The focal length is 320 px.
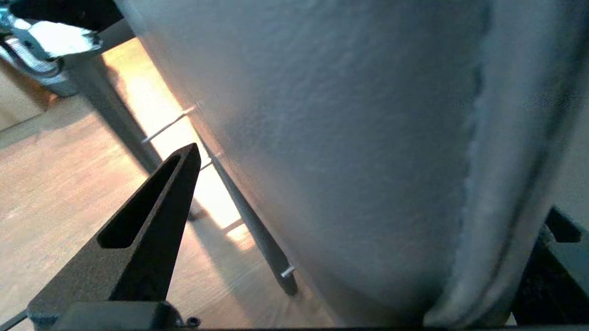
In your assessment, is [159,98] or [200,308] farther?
[159,98]

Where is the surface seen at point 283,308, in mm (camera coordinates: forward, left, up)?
(736, 24, -328)

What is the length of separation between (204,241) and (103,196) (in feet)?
2.03

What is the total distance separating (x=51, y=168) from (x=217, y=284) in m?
1.22

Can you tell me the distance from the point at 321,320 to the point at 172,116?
3.504ft

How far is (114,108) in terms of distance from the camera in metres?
0.69

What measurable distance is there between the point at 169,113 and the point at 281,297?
1.01 metres

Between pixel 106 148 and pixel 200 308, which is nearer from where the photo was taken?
pixel 200 308

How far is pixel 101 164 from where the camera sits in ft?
4.64

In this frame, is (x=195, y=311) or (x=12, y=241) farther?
(x=12, y=241)

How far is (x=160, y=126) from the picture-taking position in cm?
138.0

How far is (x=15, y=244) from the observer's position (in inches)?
49.21

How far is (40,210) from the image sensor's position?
1347 millimetres

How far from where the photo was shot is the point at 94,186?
4.378 ft

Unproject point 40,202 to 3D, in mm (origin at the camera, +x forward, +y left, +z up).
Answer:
(1383, 1085, -156)

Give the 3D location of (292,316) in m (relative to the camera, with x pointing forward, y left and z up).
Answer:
(0.720, 0.004, -0.339)

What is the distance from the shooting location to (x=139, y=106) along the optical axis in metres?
1.55

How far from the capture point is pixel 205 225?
96.4 cm

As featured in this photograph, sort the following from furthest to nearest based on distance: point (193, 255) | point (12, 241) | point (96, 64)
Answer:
point (12, 241) > point (193, 255) > point (96, 64)

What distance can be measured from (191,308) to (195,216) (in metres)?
0.28

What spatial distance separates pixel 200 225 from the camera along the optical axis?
0.96m

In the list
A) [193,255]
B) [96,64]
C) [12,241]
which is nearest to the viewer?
[96,64]
